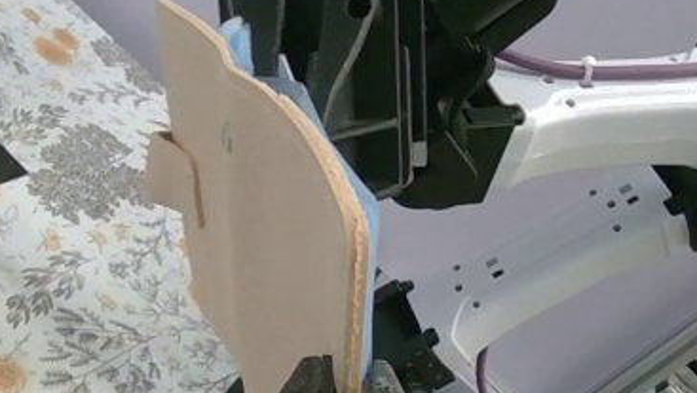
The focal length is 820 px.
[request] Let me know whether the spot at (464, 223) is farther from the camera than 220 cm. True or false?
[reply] false
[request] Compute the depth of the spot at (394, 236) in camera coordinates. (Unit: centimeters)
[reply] Roughly 92.6 cm.
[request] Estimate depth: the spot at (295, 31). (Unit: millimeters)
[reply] 283 mm or so.
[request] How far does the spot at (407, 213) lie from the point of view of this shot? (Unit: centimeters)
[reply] Roughly 91.3 cm from the viewpoint.
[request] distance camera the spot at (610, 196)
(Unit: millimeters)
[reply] Its depth is about 572 mm.
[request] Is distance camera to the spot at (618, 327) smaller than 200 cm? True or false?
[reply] true
